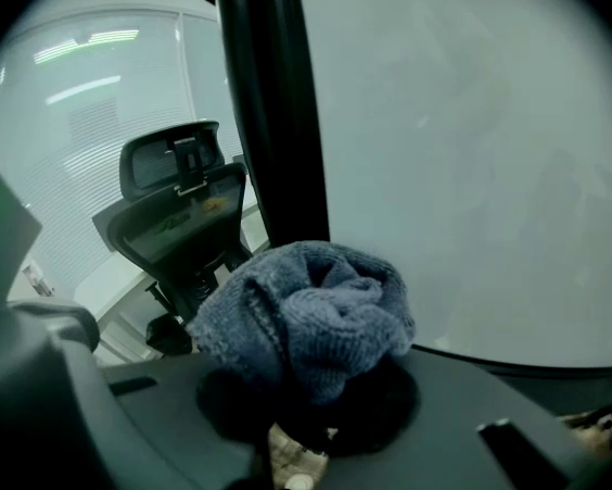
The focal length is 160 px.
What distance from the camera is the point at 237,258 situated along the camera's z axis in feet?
2.66

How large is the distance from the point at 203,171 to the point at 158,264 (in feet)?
1.23

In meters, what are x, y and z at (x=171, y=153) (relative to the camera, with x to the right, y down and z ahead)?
(-0.336, -0.231, 0.317)

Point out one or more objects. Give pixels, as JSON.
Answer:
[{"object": "bunched cloth", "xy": [308, 316]}]

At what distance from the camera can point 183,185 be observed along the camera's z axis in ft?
1.25

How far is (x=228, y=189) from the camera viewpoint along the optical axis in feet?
1.80

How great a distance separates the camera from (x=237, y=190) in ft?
1.94

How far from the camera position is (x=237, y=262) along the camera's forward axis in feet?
2.65

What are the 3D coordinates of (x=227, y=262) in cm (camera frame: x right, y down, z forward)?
(-37.7, 8.1, 73.8)

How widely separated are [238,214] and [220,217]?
9.4 cm

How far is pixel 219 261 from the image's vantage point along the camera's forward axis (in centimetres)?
69.1

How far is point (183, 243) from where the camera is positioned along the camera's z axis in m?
0.53

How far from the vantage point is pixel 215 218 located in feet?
1.93
